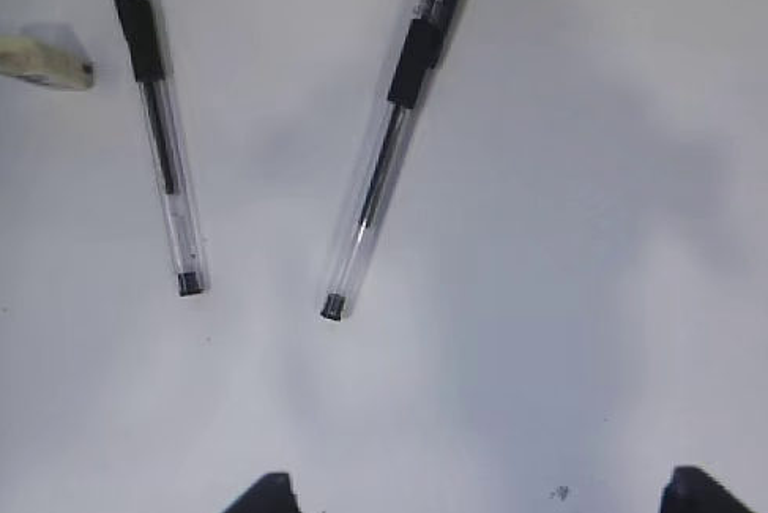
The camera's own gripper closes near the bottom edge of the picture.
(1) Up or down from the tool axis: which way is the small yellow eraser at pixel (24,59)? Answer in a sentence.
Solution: For pointing at the small yellow eraser at pixel (24,59), the required vertical shift in the tool frame is up.
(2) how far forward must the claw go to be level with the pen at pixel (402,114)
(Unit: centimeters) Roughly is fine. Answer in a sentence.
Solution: Ignoring sideways offset, the pen at pixel (402,114) is ahead of the fingertips along the tool axis by 19 cm.
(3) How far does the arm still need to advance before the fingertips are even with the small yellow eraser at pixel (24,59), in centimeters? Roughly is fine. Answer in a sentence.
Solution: Depth-wise, along the approach, the small yellow eraser at pixel (24,59) lies in front of the fingers by 19 cm.
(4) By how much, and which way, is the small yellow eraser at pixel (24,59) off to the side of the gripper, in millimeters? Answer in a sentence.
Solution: The lateral offset of the small yellow eraser at pixel (24,59) from the gripper fingertips is 154 mm left.
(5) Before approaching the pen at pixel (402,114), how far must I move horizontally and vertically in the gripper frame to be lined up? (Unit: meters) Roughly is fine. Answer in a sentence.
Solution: The sideways and vertical offset from the gripper's axis to the pen at pixel (402,114) is 0.02 m left and 0.03 m up.
